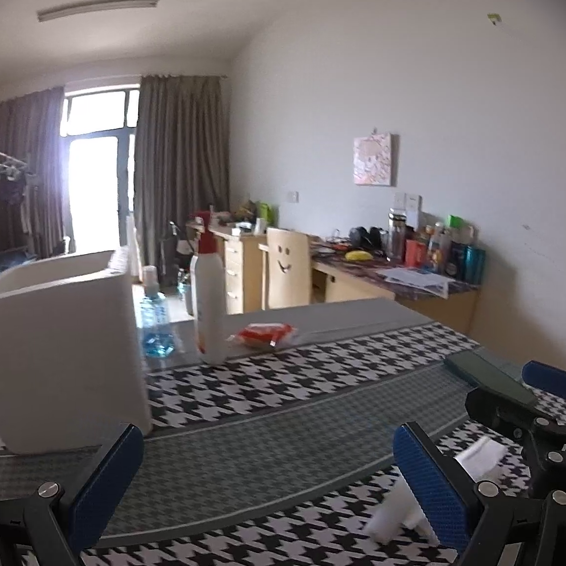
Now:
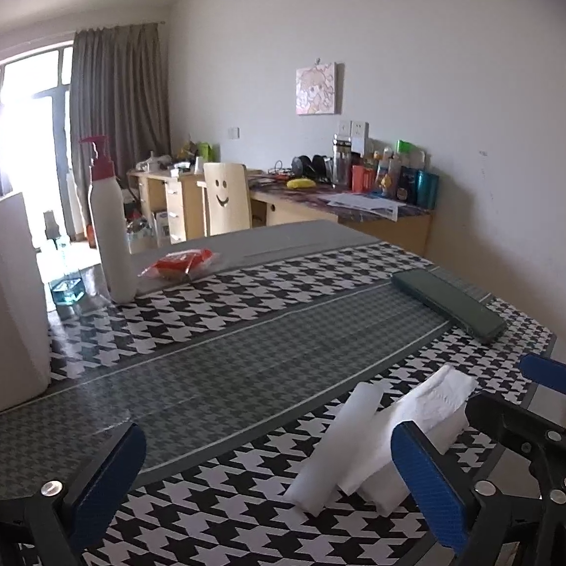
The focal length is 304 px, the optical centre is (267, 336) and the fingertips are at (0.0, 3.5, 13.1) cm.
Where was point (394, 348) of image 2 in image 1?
[445, 422]
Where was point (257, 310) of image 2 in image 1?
[334, 384]
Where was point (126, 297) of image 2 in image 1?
[217, 360]
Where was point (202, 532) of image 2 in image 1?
[300, 555]
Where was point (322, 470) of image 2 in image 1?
[390, 513]
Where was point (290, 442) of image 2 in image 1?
[366, 491]
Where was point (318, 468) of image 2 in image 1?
[387, 511]
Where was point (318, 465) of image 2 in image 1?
[387, 509]
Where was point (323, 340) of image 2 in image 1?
[389, 413]
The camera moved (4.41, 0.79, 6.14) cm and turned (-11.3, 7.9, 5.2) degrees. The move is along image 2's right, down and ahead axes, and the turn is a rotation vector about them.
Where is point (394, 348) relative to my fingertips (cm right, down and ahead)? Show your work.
Same point in image 1: (445, 422)
Lens distortion: too large to triangulate
Depth by eye ≈ 26.9 cm
Right of the camera ≈ 12.0 cm
Down from the camera ≈ 1.1 cm
Offset = (right, down, depth) - fingertips = (12.0, 1.1, 26.9) - (0.0, 3.5, 13.1) = (12.0, -2.4, 13.8) cm
If I closed now, would that point be between the fingertips? no
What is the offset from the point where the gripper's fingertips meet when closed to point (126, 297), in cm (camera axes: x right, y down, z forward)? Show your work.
Same point in image 1: (217, 360)
Lens distortion: too large to triangulate
Depth by eye ≈ 32.5 cm
Right of the camera ≈ -16.5 cm
Down from the camera ≈ -4.6 cm
Offset = (right, down, depth) - fingertips = (-16.5, -4.6, 32.5) - (0.0, 3.5, 13.1) = (-16.5, -8.1, 19.4) cm
If I closed now, would that point be between the fingertips? no
